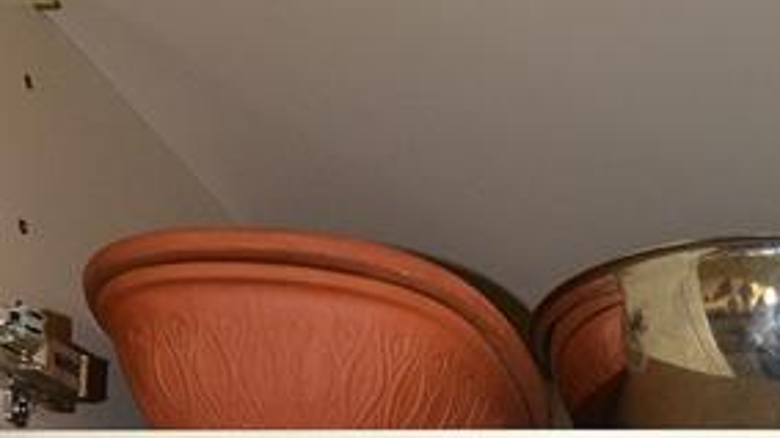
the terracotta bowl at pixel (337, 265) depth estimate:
1469 millimeters
